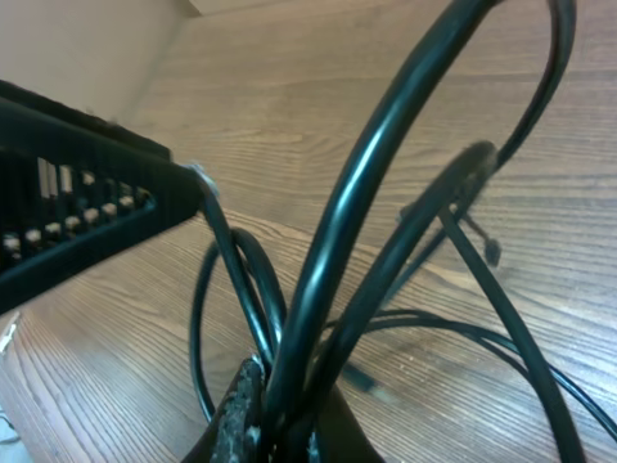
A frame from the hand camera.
Need to know how much deeper the surface at (160, 423) is than the surface at (536, 323). (in cm) Number only.
=> 15.8
What's the z-distance of the surface at (75, 220) from the camera in cm? Number only.
=> 11.2
What distance separates the surface at (517, 216) from the surface at (160, 423) in cm? Number only.
=> 44.3
